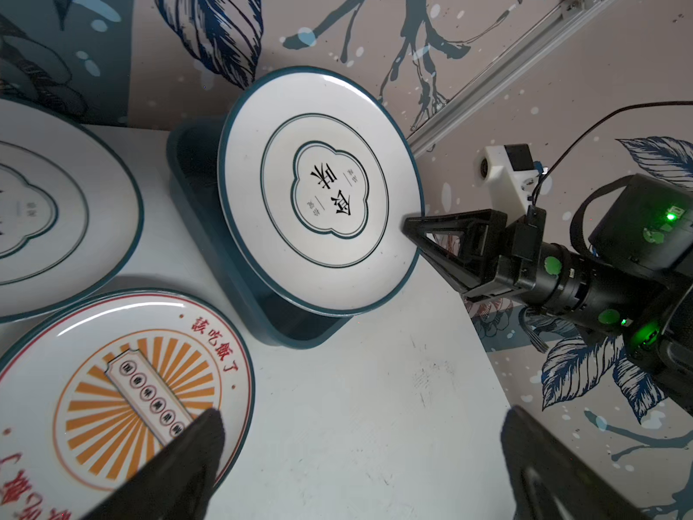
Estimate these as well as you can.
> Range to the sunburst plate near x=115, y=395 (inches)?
Close to 9.7 inches.
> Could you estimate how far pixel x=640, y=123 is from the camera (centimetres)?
Maybe 43.7 centimetres.
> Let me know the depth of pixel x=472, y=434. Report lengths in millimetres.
The depth is 513 millimetres.
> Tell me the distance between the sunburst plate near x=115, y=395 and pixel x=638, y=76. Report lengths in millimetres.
About 767 millimetres.
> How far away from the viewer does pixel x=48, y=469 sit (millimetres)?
Depth: 213 millimetres.
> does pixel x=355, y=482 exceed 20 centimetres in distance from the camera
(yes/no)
yes
